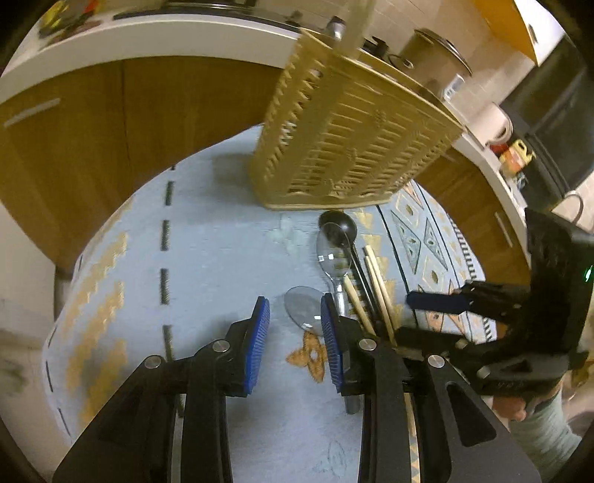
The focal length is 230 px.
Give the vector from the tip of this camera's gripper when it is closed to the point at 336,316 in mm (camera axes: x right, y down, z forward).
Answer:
(18, -3, -31)

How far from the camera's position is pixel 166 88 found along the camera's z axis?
219 mm

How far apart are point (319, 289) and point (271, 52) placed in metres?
0.290

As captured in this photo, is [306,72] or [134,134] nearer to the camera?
[306,72]

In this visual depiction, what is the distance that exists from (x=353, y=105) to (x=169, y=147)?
32.9 centimetres

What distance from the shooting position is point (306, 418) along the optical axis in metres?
0.136

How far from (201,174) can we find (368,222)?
184 mm

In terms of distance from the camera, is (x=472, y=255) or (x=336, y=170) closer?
(x=336, y=170)

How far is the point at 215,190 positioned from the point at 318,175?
3.64 inches

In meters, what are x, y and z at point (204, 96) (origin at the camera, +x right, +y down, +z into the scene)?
(-0.133, -0.215, 0.257)

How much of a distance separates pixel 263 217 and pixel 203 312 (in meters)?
0.096

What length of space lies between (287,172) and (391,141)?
0.286 feet

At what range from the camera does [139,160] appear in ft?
1.025

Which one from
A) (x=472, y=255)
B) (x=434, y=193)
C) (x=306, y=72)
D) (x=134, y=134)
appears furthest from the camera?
(x=434, y=193)

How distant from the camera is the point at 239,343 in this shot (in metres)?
0.082

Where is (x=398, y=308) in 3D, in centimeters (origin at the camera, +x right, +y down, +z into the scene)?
(10.5, 6.4, 21.5)

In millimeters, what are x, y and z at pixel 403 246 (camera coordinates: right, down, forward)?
(131, 0, 259)

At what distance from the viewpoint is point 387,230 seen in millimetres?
260

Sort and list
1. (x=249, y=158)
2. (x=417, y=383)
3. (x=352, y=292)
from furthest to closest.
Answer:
(x=249, y=158) > (x=352, y=292) > (x=417, y=383)

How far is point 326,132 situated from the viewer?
0.137 meters

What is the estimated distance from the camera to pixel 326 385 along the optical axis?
0.154m

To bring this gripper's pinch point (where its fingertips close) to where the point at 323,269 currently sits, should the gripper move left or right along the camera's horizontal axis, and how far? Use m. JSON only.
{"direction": "right", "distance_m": 0.024}

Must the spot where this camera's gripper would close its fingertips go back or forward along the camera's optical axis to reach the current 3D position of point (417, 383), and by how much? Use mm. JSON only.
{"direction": "back", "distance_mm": 68}

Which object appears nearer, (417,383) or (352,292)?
(417,383)

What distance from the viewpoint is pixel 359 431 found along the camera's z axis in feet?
0.468

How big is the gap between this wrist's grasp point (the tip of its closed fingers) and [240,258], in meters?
0.068

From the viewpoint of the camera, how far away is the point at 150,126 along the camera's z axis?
26.5 cm
